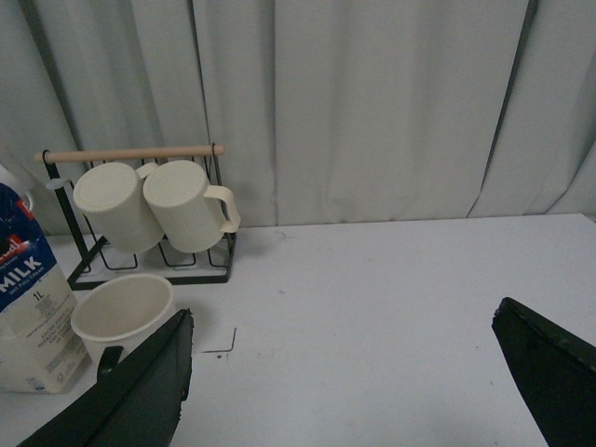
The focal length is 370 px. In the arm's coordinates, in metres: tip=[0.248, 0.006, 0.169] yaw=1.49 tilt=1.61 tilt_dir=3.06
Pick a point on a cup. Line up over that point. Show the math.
Cup: at (124, 312)
Where the gripper would land: below the picture
Error right in the picture: about -0.206 m
Error up in the picture: about 0.239 m
Picture right, in the arm's axes = (cos(yaw), sin(yaw)) = (cos(1.49), sin(1.49)) = (0.081, 0.997)
Picture up, in the arm's axes = (-sin(yaw), cos(yaw)) = (-0.997, 0.081)
Move = error right * picture right + error up * picture up = -0.206 * (0.081, 0.997) + 0.239 * (-0.997, 0.081) = (-0.255, -0.186) m
Target = tip + move = (0.248, 0.006) + (-0.255, -0.186) = (-0.007, -0.180) m
Length of the move = sqrt((-0.255)^2 + (-0.186)^2) = 0.316 m
Lined up already (within 0.02 m)? 0.316 >= 0.02, so no
